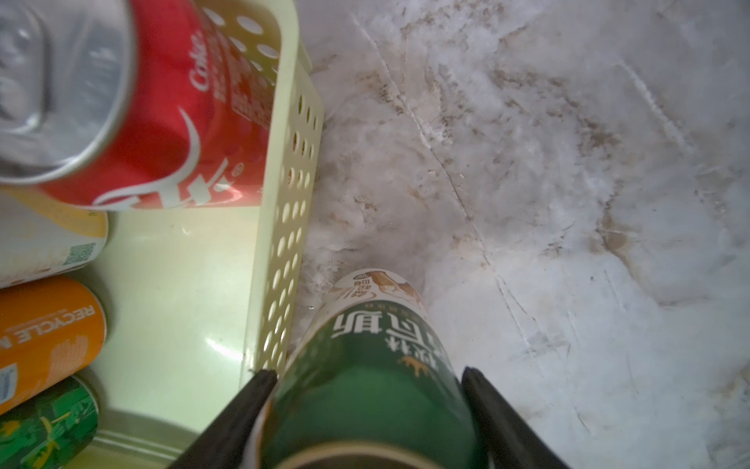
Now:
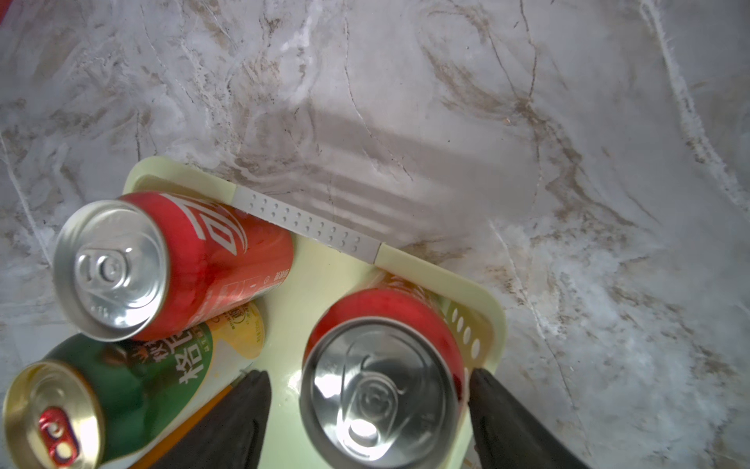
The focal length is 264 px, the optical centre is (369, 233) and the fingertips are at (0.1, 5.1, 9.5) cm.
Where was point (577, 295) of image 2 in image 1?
[459, 88]
